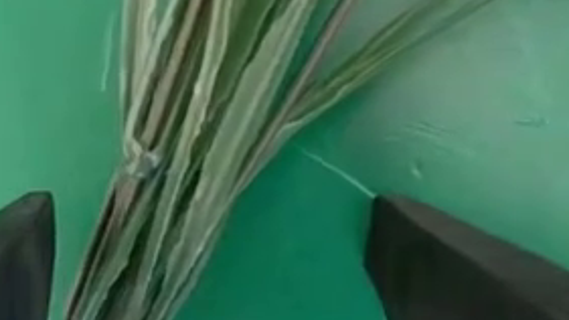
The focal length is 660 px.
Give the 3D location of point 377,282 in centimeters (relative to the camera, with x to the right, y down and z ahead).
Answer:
(1.4, 1.9, 10.7)

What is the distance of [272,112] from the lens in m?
0.097

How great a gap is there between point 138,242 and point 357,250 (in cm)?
3.4

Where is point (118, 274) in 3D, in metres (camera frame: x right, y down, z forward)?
(-0.025, 0.017, 0.096)

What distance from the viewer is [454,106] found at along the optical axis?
10.2 centimetres

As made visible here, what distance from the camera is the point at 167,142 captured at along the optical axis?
9.3cm

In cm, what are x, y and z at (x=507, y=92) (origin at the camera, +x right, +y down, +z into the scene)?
(3.1, -1.0, 10.2)

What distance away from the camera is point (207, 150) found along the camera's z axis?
9.4 centimetres

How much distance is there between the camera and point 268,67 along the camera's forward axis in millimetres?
91

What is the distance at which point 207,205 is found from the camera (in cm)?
9.6

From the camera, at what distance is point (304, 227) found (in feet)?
0.348

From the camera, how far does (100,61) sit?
0.327ft

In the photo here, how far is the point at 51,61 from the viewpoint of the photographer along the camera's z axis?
0.101 metres

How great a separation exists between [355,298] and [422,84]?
3.5cm

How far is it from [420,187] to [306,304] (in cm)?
2.5

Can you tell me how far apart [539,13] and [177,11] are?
5.1 cm

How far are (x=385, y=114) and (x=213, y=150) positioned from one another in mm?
27

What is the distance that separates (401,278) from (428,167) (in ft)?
0.065
